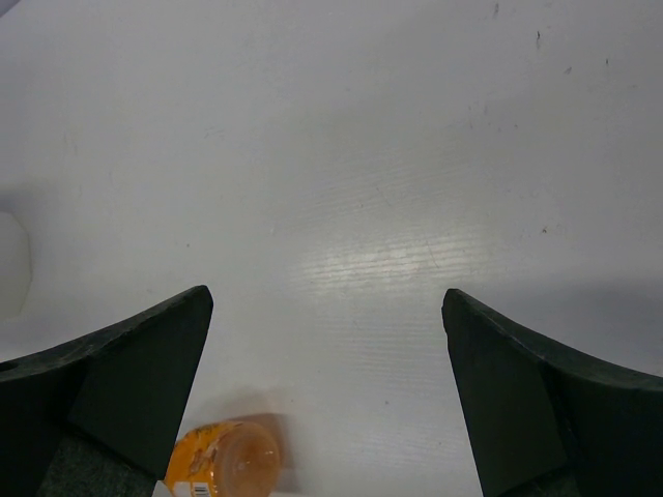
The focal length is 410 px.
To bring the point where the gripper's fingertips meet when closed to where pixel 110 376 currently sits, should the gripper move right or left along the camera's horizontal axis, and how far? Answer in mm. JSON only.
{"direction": "left", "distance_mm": 46}

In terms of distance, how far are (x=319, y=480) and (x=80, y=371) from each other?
291 mm

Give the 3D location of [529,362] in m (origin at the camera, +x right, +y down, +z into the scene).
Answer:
(0.037, 0.023, 0.079)

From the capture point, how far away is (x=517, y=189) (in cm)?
25.4

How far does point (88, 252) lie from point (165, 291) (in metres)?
0.148

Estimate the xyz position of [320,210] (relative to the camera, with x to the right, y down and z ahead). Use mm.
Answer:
(-16, -28, 324)

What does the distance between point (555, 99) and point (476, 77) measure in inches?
2.07

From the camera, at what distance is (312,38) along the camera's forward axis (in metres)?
0.333

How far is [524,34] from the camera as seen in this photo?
0.254 meters

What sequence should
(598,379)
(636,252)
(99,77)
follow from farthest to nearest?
(99,77)
(636,252)
(598,379)

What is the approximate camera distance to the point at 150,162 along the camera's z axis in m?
0.431

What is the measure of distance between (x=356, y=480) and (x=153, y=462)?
23.6 cm

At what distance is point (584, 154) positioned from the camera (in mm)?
237

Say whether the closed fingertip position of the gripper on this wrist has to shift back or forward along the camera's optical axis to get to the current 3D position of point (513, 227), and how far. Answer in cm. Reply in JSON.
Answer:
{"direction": "forward", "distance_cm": 10.6}

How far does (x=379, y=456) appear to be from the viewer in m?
0.296

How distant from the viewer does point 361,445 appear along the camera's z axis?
0.994 ft

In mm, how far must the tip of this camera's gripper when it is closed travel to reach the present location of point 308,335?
188

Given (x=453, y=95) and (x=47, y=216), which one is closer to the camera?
(x=453, y=95)

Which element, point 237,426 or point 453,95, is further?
point 237,426

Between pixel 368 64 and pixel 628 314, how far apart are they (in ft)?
0.784

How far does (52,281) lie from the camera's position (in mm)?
525

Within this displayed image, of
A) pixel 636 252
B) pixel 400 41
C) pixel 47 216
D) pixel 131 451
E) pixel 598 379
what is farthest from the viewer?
pixel 47 216

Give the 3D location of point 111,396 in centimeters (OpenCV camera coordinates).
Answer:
(-5.2, 3.4, 9.1)

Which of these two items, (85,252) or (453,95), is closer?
(453,95)

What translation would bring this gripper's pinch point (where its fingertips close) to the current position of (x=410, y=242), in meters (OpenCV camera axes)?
(0.055, -0.021, 0.139)

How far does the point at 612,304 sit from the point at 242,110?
32.1 centimetres

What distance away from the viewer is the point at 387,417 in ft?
0.961
